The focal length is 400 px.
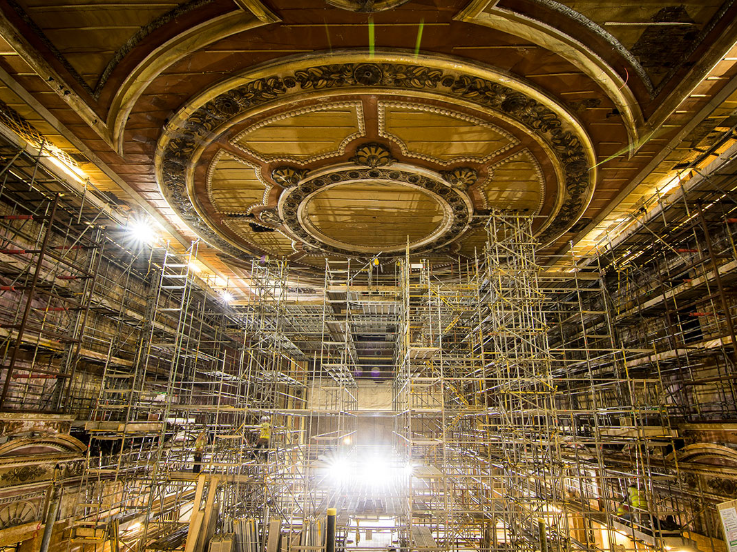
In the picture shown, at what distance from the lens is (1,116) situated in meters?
7.49

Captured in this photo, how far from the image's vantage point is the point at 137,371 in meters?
11.6

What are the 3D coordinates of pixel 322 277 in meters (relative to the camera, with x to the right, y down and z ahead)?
(-1.67, 0.04, 14.84)

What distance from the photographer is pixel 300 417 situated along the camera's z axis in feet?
67.8

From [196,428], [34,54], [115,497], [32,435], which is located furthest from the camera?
[196,428]

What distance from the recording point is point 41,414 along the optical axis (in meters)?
8.36

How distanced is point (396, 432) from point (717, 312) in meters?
8.49

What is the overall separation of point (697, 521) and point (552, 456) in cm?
380

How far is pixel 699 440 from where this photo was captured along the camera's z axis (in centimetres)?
828

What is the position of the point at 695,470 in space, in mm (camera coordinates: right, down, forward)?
(6769, 4019, 8240)

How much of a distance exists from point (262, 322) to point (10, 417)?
18.9ft

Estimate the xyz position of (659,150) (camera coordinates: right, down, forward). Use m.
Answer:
(5.68, -2.45, 7.77)

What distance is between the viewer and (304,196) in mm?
9709

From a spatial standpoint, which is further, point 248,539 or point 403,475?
point 403,475

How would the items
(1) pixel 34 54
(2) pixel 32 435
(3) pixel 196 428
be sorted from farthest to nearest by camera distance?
(3) pixel 196 428 > (2) pixel 32 435 > (1) pixel 34 54

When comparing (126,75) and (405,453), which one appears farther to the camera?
(405,453)

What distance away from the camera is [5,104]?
23.9 ft

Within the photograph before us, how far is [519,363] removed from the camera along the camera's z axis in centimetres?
854

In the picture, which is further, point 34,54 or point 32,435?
point 32,435

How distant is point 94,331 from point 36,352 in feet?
9.76

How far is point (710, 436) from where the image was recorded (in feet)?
26.2

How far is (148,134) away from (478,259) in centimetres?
945

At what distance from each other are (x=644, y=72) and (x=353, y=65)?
4553 millimetres
